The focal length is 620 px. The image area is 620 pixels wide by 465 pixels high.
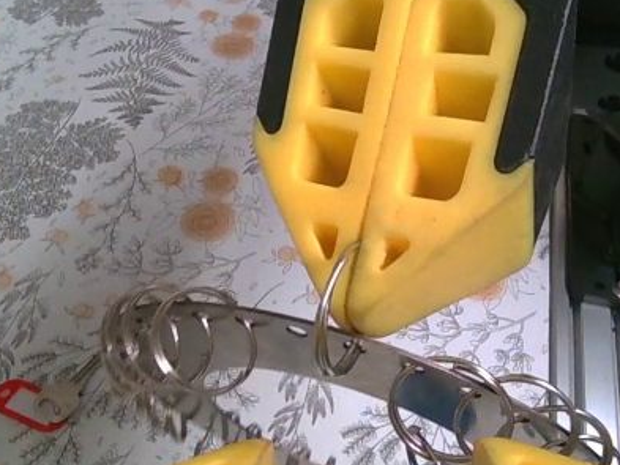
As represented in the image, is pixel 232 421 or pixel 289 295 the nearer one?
pixel 232 421

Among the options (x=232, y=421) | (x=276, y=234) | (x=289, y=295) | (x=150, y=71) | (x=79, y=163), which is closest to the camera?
(x=232, y=421)

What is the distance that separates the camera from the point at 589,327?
412 millimetres

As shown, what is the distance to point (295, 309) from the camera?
419 millimetres

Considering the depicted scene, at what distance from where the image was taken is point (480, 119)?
104 millimetres

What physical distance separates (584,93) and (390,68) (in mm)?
68

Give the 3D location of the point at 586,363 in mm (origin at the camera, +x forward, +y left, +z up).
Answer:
(395, -185, -88)

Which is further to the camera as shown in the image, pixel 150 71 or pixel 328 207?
pixel 150 71

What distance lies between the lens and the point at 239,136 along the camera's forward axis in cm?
52.3

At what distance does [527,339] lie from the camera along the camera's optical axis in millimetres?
404

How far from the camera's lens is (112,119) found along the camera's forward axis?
20.99 inches

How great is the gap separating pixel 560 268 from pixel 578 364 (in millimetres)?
79

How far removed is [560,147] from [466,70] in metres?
0.030

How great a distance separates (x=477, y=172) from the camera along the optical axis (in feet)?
0.317

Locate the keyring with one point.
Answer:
[253,345]

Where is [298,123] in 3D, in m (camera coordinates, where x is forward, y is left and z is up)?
(0.111, 0.002, 0.019)

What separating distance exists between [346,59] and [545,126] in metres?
0.036

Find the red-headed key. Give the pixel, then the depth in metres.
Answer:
(26, 402), 0.375 metres

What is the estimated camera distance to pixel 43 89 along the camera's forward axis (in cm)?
55.4
